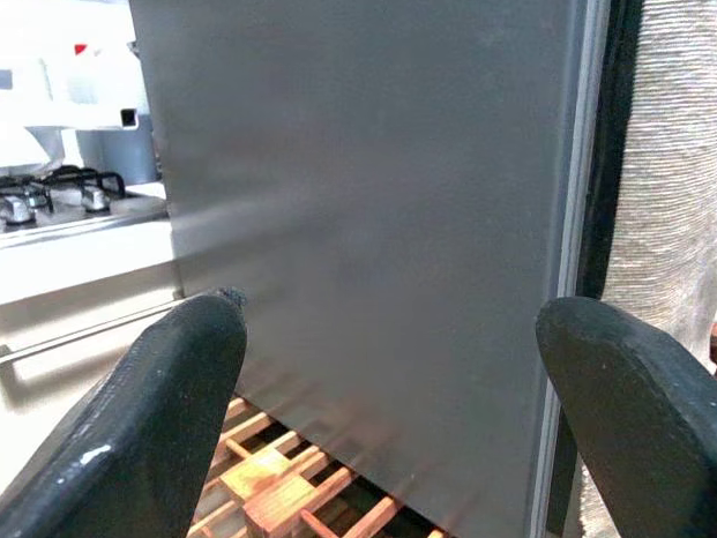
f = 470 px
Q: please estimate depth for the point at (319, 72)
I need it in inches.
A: 9.7 inches
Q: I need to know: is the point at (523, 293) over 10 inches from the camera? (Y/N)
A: N
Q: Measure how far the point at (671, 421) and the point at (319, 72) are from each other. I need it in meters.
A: 0.231 meters
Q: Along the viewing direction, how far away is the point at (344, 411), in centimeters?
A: 33.7 centimeters
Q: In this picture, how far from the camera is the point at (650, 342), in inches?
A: 2.8 inches
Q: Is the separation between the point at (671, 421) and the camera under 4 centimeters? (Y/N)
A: N
